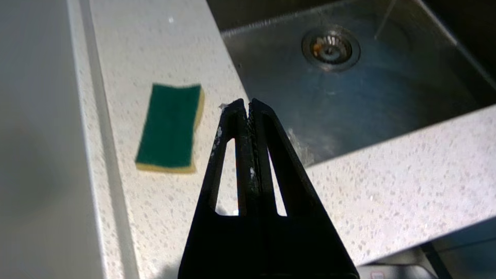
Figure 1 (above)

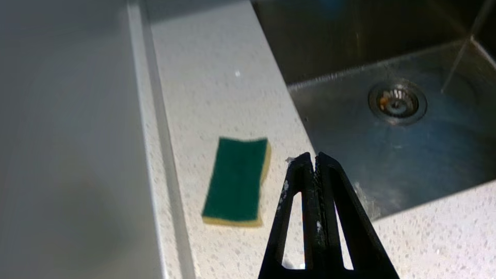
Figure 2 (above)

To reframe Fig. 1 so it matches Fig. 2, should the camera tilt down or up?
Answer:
up
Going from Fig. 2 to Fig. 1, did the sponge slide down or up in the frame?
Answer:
up
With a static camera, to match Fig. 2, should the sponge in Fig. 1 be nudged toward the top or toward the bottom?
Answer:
toward the bottom
